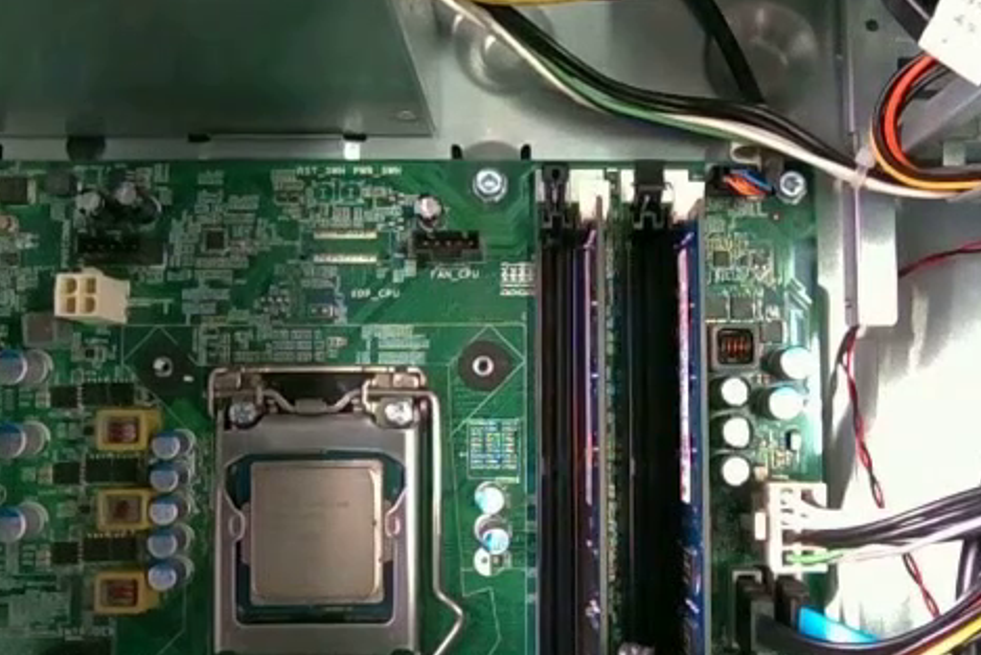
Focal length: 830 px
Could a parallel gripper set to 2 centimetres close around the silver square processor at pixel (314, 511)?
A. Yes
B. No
B. No
